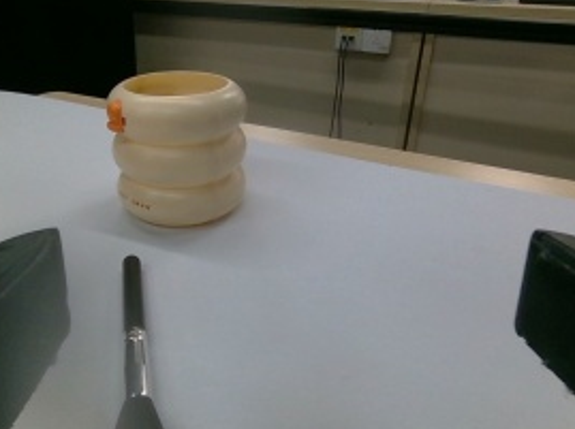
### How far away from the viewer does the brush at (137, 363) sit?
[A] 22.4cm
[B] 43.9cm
A

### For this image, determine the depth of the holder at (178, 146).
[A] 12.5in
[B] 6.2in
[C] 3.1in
A

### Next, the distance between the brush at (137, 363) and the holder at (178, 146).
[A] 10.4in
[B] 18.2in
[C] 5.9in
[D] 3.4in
C

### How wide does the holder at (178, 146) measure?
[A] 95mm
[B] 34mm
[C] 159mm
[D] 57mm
A

